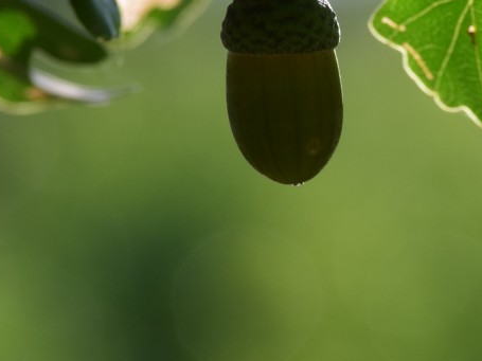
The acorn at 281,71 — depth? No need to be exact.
248 millimeters
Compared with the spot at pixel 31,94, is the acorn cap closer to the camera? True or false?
true
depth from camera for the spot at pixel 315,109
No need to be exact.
250 millimeters
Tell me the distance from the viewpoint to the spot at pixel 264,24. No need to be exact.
253 millimeters
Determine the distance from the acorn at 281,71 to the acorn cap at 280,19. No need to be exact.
8 millimeters
